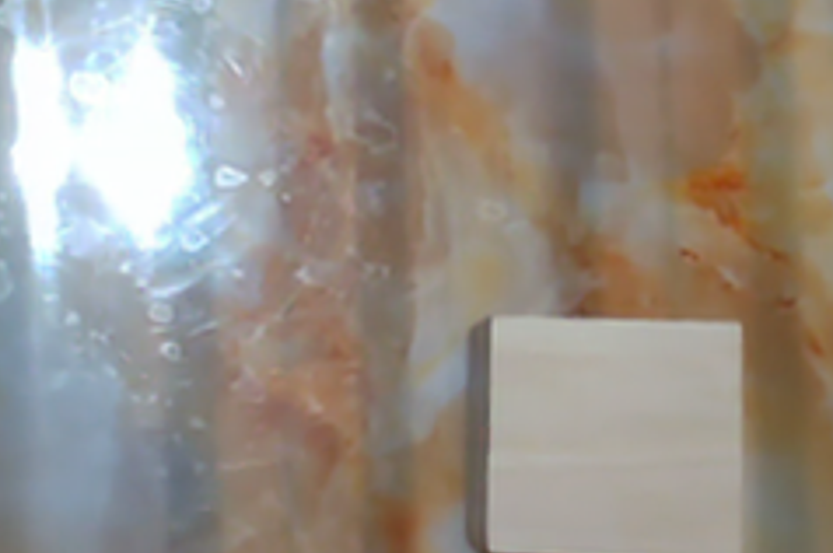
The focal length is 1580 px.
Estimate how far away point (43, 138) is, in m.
0.372
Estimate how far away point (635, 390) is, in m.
0.319
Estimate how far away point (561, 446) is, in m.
0.318
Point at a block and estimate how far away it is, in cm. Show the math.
Pixel: (610, 421)
Endpoints: (481, 441), (740, 441)
Size in the image = 740 − 481 = 259 px
Actual size ≈ 5.2 cm
Distance = focal length × actual size / size in the image = 1580 × 5.2 / 259 = 31.7 cm
